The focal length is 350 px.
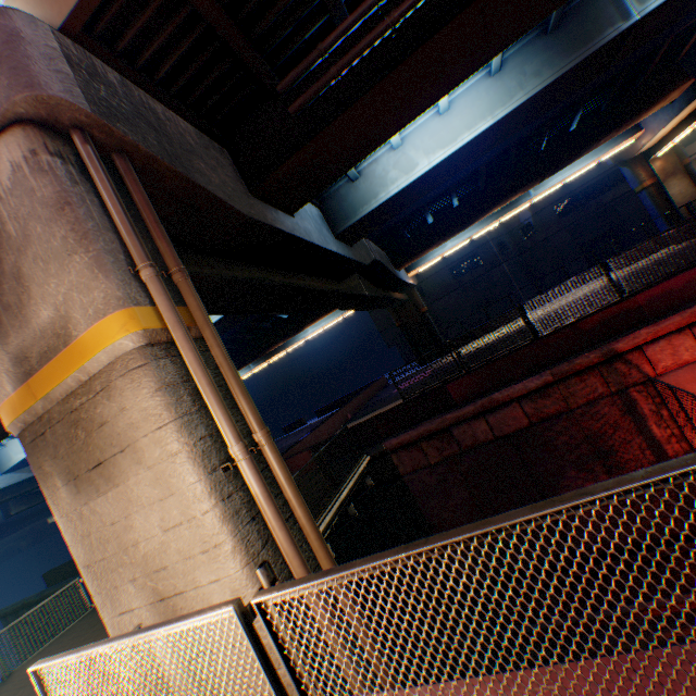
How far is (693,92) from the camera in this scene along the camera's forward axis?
18.0 meters

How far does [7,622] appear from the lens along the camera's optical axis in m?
22.8

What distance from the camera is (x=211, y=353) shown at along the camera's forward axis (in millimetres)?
5359

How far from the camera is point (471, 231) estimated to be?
2684 centimetres

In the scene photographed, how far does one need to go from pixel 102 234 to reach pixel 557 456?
12.8 metres

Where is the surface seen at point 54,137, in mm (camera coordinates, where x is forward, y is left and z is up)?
(4633, 3902, 2801)

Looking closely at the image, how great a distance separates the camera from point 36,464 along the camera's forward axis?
16.9ft

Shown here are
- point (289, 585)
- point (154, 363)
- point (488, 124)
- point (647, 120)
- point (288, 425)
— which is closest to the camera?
point (289, 585)

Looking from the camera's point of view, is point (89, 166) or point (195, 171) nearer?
point (89, 166)

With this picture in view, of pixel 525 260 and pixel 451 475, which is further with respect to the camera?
pixel 525 260

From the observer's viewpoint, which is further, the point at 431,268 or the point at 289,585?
the point at 431,268

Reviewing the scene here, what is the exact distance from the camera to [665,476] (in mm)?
1183

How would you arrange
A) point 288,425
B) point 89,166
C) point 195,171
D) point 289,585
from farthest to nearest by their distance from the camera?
point 288,425, point 195,171, point 89,166, point 289,585

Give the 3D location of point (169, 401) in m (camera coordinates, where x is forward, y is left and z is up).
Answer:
(4.34, 2.23, -0.67)

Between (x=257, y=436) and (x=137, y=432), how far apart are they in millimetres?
1483

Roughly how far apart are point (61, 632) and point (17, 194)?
1333 centimetres

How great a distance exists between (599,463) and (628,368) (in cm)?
306

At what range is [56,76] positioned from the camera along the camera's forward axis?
4.49m

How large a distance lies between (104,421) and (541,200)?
4538 centimetres

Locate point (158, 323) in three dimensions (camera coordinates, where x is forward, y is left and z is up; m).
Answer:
(4.60, 2.51, 0.32)

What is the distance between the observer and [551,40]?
33.9 feet

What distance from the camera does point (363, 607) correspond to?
1401 centimetres

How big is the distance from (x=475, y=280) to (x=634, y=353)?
33.3 metres
